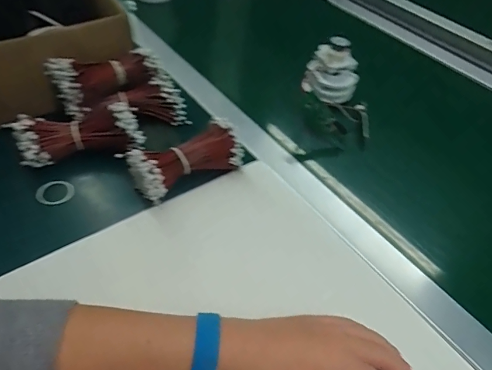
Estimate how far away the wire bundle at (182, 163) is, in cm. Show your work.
Edges: (134, 182), (240, 143)
Physical size: about 12.6 cm
Size in pixels = sqrt((240 - 134)^2 + (182 - 143)^2) = 113 px
Focal length: about 390 px
Distance from the camera = focal length * physical size / size in pixels = 390 * 12.6 / 113 = 43.5 cm
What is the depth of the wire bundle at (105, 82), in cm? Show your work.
Edges: (60, 100), (149, 54)
Physical size: about 12.4 cm
Size in pixels = sqrt((149 - 60)^2 + (100 - 54)^2) = 100 px
Distance from the camera = focal length * physical size / size in pixels = 390 * 12.4 / 100 = 48.4 cm
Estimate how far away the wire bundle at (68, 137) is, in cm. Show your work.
Edges: (16, 144), (137, 120)
Physical size: about 14.2 cm
Size in pixels = sqrt((137 - 16)^2 + (144 - 120)^2) = 123 px
Distance from the camera = focal length * physical size / size in pixels = 390 * 14.2 / 123 = 45.0 cm
